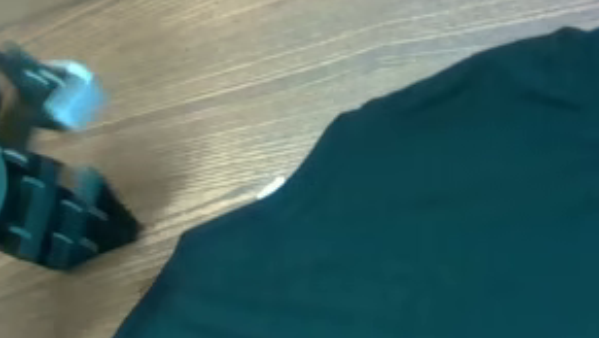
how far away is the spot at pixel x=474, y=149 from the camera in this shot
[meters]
The camera is 0.507 m from the spot at pixel x=474, y=149.
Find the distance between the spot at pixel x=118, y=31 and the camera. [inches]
Its depth is about 26.5 in.
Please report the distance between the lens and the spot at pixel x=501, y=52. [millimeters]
About 533 mm from the camera.
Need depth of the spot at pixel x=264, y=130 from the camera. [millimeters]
It's 573 mm away.
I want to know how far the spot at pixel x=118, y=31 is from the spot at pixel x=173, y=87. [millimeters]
Close to 106 mm.
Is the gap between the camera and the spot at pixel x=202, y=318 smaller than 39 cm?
No.
